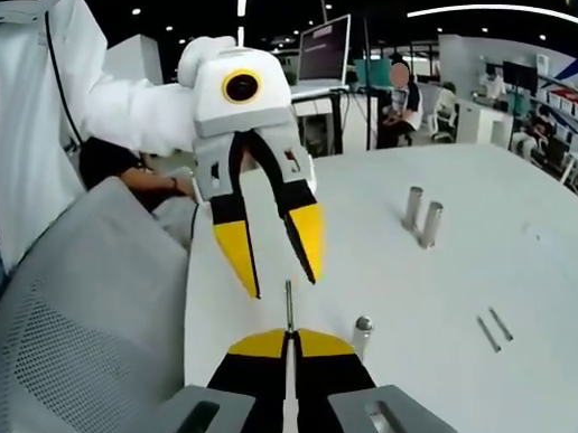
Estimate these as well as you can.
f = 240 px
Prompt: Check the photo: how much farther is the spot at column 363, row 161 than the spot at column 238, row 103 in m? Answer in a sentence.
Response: From the viewpoint, the spot at column 363, row 161 is farther than the spot at column 238, row 103 by approximately 0.421m.

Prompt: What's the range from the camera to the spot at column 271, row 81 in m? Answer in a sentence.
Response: The spot at column 271, row 81 appears at a camera distance of 0.146m.

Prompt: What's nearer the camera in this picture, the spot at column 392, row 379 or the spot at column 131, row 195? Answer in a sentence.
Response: When the spot at column 392, row 379 and the spot at column 131, row 195 are compared by distance to the camera, the closer is the spot at column 392, row 379.

